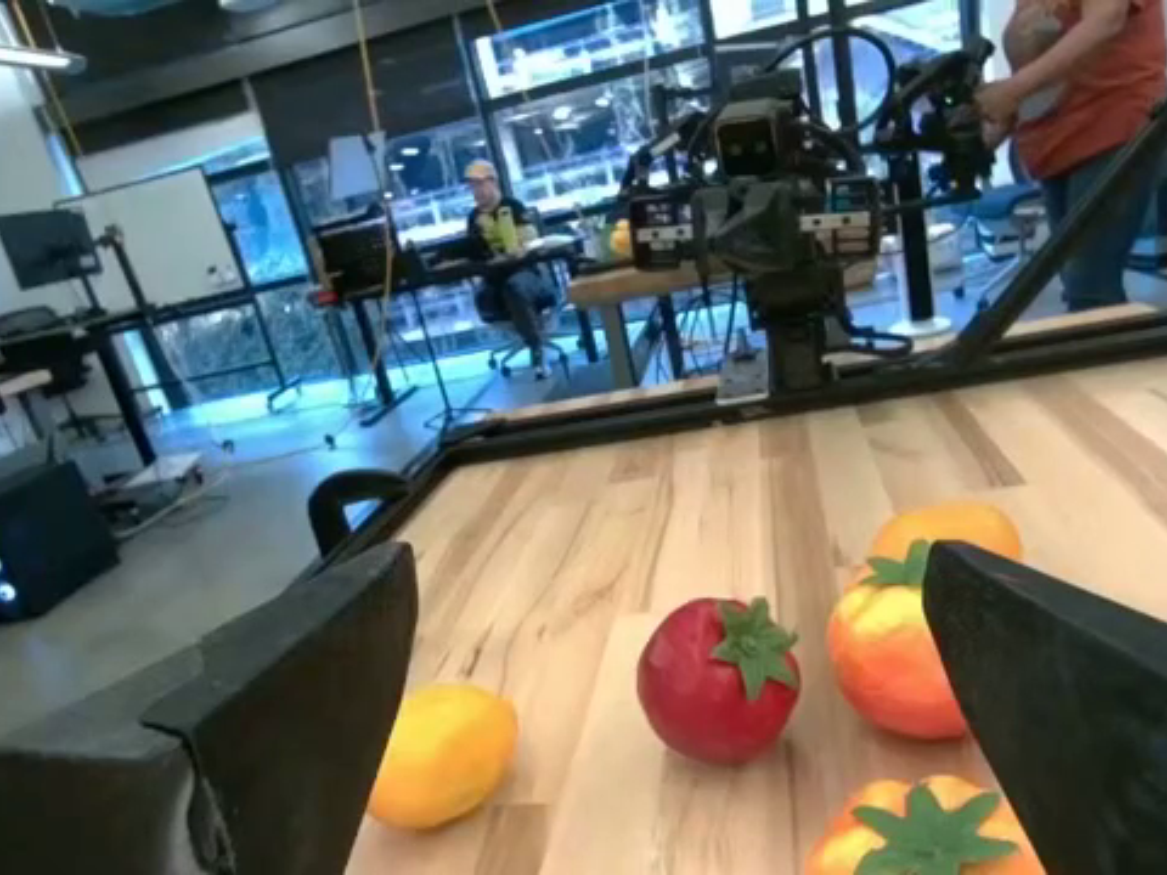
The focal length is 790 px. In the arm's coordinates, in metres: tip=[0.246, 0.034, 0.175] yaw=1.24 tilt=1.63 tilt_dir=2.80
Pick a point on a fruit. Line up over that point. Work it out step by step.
Fruit: at (453, 732)
Spot straight below the gripper: below the image
Offset right in the image ≈ -0.105 m
Offset up in the image ≈ 0.185 m
Image right, in the arm's axes = (cos(yaw), sin(yaw)) = (cos(1.24), sin(1.24)) = (0.325, 0.946)
Image up, in the arm's axes = (-sin(yaw), cos(yaw)) = (-0.946, 0.325)
Move = offset right × image right + offset up × image up = -0.105 × (0.325, 0.946) + 0.185 × (-0.946, 0.325) = (-0.209, -0.039) m
Target = tip + move = (0.246, 0.034) + (-0.209, -0.039) = (0.037, -0.005) m
Distance to move = √((-0.209)² + (-0.039)²) = 0.213 m
Lined up before moving (within 0.02 m)? 0.213 ≥ 0.02, so no
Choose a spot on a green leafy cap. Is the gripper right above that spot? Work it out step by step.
Green leafy cap: at (754, 645)
Spot straight below the gripper: below the image
Offset right in the image ≈ 0.026 m
Offset up in the image ≈ 0.186 m
Image right, in the arm's axes = (cos(yaw), sin(yaw)) = (cos(1.24), sin(1.24)) = (0.325, 0.946)
Image up, in the arm's axes = (-sin(yaw), cos(yaw)) = (-0.946, 0.325)
Move = offset right × image right + offset up × image up = 0.026 × (0.325, 0.946) + 0.186 × (-0.946, 0.325) = (-0.168, 0.085) m
Target = tip + move = (0.246, 0.034) + (-0.168, 0.085) = (0.078, 0.119) m
Distance to move = √((-0.168)² + 0.085²) = 0.188 m
Lined up (within 0.02 m)? 0.188 ≥ 0.02, so no
